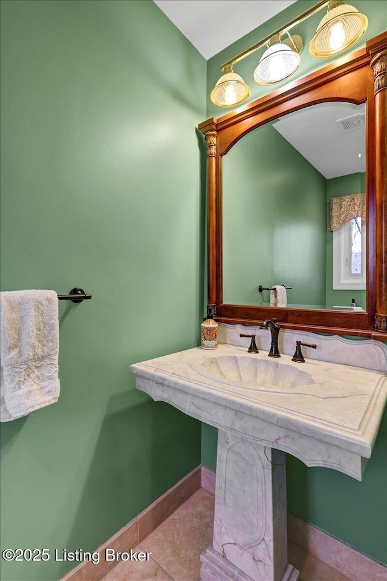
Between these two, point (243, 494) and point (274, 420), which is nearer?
point (274, 420)

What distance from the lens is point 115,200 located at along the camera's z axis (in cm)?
109

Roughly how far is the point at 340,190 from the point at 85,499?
5.26ft

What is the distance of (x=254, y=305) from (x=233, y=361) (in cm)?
31

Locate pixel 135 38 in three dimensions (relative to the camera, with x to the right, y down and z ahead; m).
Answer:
(-0.26, -1.10, 1.16)

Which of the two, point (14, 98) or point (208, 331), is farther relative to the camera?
point (208, 331)

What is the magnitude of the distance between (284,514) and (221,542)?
272mm

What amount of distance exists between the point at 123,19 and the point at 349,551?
2.38 m

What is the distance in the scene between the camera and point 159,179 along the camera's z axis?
50.4 inches

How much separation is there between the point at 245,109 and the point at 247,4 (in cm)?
44

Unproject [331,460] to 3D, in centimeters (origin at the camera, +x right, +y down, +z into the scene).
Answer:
(33, 40, 63)

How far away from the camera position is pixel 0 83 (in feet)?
2.57

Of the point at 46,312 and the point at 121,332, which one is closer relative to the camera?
the point at 46,312

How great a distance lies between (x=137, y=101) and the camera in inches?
46.2

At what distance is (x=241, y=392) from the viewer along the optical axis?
804mm

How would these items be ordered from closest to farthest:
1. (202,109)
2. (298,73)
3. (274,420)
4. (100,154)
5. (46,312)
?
(274,420)
(46,312)
(100,154)
(298,73)
(202,109)

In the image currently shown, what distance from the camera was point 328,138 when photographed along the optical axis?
116 centimetres

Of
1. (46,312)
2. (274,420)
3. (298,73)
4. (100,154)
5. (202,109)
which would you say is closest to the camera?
(274,420)

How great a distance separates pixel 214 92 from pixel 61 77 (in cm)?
76

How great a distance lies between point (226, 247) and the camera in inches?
59.2

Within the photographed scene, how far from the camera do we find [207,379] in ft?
3.03

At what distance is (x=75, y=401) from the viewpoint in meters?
0.99

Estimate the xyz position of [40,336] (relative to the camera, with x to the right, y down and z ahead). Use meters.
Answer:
(-0.47, 0.14, 0.81)
